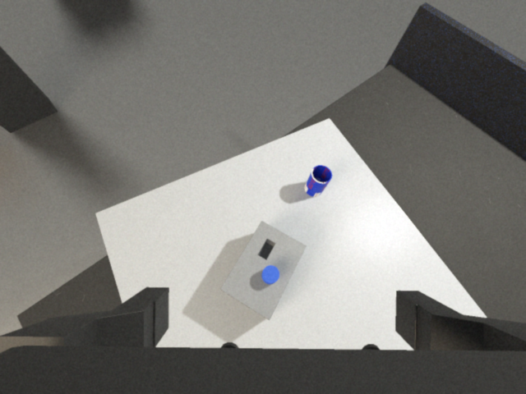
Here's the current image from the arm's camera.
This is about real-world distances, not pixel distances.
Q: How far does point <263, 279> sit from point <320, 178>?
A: around 19.0 cm
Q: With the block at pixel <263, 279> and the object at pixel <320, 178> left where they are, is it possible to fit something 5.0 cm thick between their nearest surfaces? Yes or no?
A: yes
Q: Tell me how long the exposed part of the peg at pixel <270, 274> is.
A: around 1.4 cm
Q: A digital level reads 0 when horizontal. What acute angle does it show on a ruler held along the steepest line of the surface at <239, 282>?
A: around 0 degrees
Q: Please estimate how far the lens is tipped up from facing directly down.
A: around 25 degrees
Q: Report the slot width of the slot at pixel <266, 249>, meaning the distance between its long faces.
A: around 1.3 cm
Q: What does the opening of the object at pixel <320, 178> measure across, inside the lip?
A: around 2.8 cm
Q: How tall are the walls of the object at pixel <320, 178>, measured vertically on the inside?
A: around 4.5 cm
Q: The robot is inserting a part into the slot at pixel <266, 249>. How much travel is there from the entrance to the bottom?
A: around 2.0 cm
